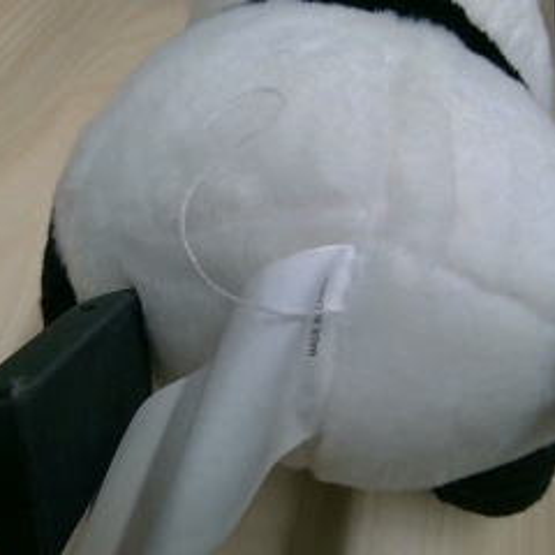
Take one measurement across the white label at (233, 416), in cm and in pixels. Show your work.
Real size ~ 1.9 cm
Opposite edges: (187, 375), (280, 458)
Apparent size = sqrt((280 - 187)**2 + (458 - 375)**2) = 125 px
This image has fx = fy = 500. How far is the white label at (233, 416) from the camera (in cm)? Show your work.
Depth = focal length * real size / apparent size = 500 * 1.9 / 125 = 7.6 cm
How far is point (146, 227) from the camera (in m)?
0.083
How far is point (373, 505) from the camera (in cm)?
17.4
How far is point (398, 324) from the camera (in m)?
0.078
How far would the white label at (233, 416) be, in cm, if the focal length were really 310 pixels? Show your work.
Depth = focal length * real size / apparent size = 310 * 1.9 / 125 = 4.7 cm
